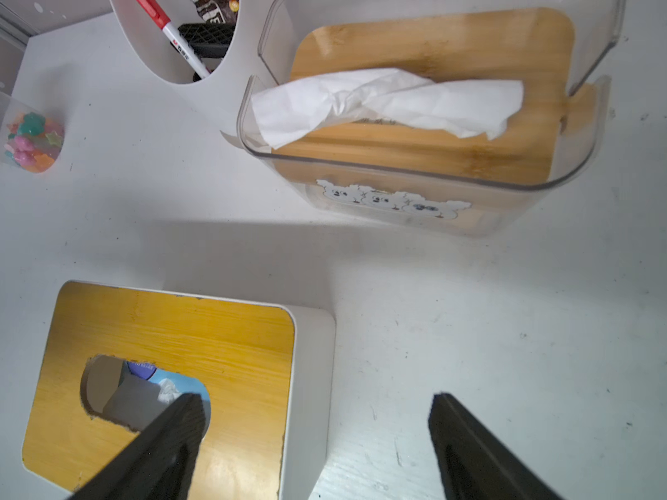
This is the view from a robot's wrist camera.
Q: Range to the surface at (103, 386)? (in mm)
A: approx. 187 millimeters
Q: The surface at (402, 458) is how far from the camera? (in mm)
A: approx. 213 millimeters
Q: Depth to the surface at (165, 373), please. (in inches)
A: approx. 6.8 inches
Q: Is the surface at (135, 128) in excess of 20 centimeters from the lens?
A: yes
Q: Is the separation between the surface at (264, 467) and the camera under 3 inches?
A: no
